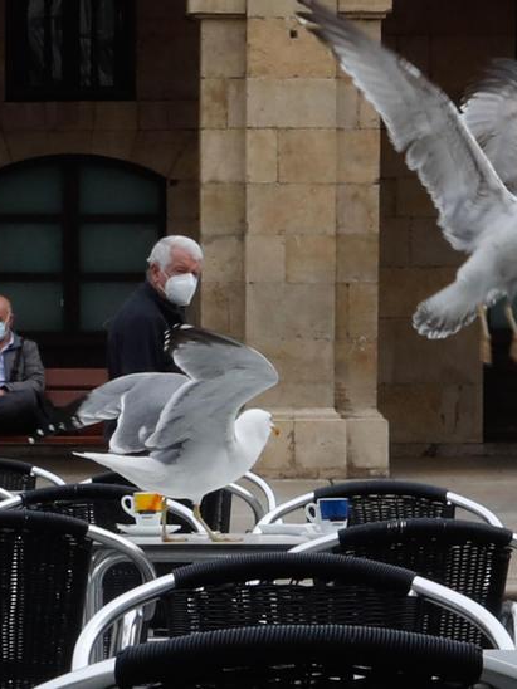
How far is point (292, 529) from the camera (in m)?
15.68
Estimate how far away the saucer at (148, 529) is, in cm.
1530.5
